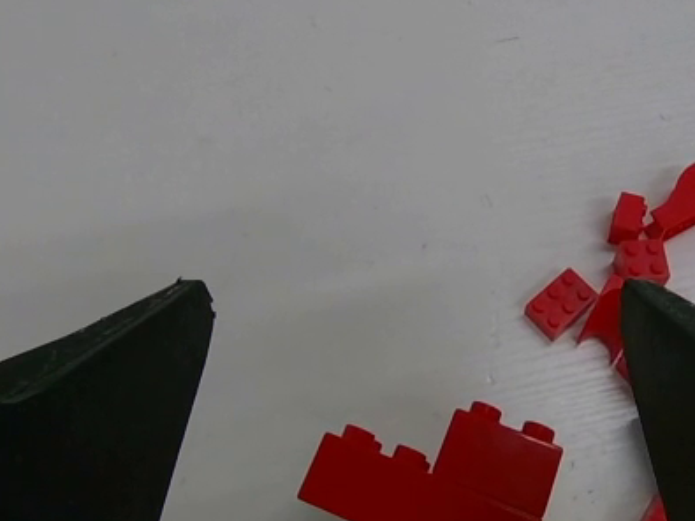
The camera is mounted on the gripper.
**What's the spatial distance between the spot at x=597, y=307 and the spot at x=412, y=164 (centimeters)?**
10.3 cm

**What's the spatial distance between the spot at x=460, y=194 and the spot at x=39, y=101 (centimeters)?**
21.1 cm

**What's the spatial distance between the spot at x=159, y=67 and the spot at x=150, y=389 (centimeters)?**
25.3 cm

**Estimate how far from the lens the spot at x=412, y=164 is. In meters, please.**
0.298 m

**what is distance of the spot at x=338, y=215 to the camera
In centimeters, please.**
29.4 cm

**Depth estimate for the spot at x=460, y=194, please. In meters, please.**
0.288 m

